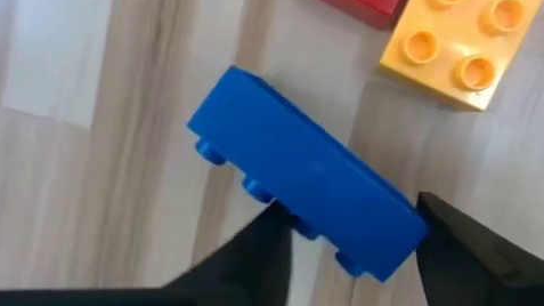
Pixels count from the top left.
After turning the picture upside down, would the blue block located at (295,187) end up nearer the bottom edge than the yellow block located at (478,16)?
Answer: no
If the yellow block located at (478,16) were in the middle of the frame, which direction, right or left, would the camera turn to put the blue block located at (295,187) there instead?
Answer: left
For someone standing behind the camera and facing the same way, is the yellow block located at (478,16) to their left or right of the blue block located at (295,187)?
Answer: right
If the items were listed from top to bottom as they appear in the image, would the blue block located at (295,187) come before the yellow block located at (478,16)?
Answer: no
